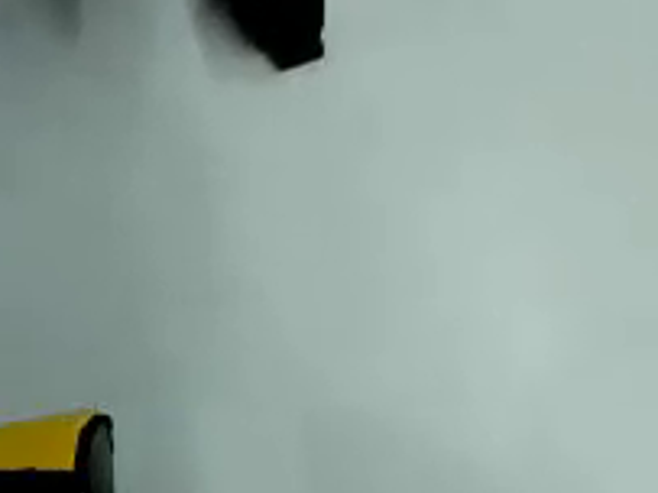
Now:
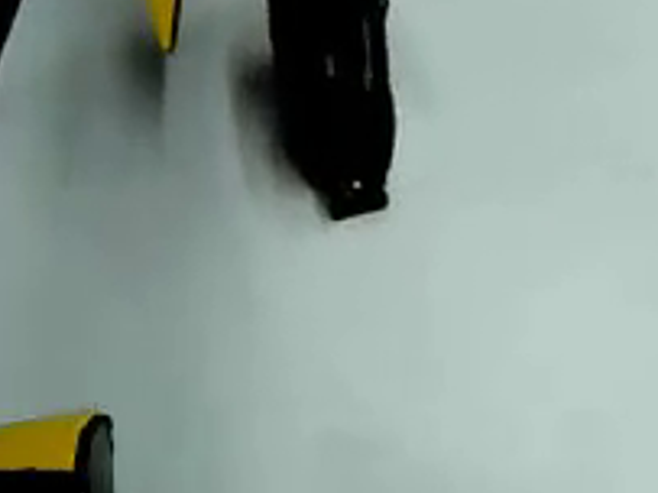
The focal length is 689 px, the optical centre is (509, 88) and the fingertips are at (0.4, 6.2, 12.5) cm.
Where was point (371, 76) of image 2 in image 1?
out of view
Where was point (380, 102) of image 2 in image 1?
out of view
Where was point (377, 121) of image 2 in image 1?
out of view
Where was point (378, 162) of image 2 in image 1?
[313, 22]
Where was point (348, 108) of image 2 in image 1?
out of view
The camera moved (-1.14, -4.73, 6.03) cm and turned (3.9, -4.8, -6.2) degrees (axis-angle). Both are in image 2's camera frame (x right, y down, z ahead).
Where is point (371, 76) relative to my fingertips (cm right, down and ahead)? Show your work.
In image 1: out of view, so can't triangulate
Depth ≈ 26.1 cm
Right of the camera = (x − centre x) × depth / focal length = (371 − 509) × 26.1 / 689 = -5.2 cm
Down from the camera = (y − centre y) × depth / focal length = (76 − 88) × 26.1 / 689 = -0.5 cm
Offset = (right, down, depth) − fingertips = (-5.2, -0.5, 26.1) − (0.4, 6.2, 12.5) = (-5.6, -6.7, 13.6) cm
Between the fingers? no
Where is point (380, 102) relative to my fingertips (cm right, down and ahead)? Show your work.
In image 1: out of view, so can't triangulate
Depth ≈ 26.6 cm
Right of the camera = (x − centre x) × depth / focal length = (380 − 509) × 26.6 / 689 = -5.0 cm
Down from the camera = (y − centre y) × depth / focal length = (102 − 88) × 26.6 / 689 = 0.5 cm
Offset = (right, down, depth) − fingertips = (-5.0, 0.5, 26.6) − (0.4, 6.2, 12.5) = (-5.4, -5.7, 14.1) cm
Between the fingers? no
